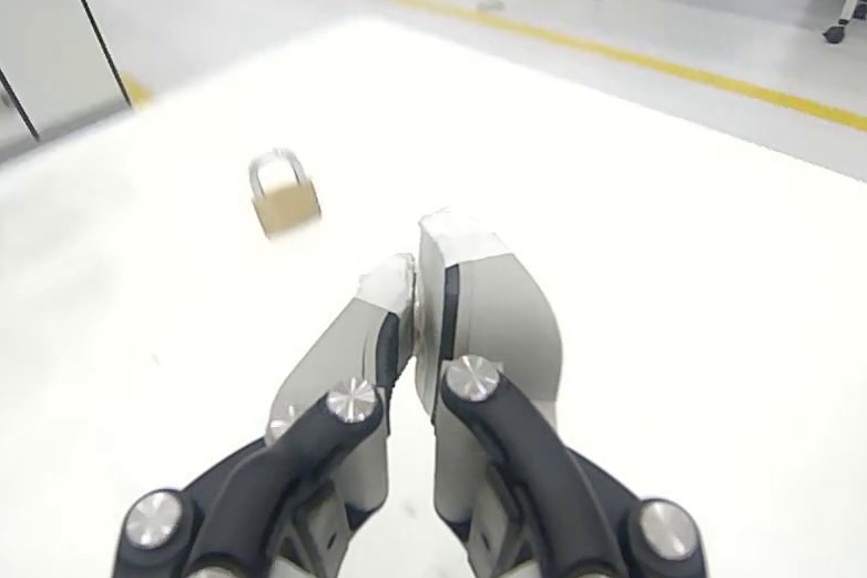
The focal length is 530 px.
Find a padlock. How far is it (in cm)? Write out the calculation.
Pixel: (284, 209)
Edges: (253, 201), (307, 178)
Apparent span = sqrt((307 - 253)^2 + (201 - 178)^2) = 59 px
True span ≈ 4.1 cm
Depth = focal length * true span / apparent span = 530 * 4.1 / 59 = 36.8 cm
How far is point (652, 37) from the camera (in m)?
2.11
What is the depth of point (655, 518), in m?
0.07
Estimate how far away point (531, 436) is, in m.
0.08
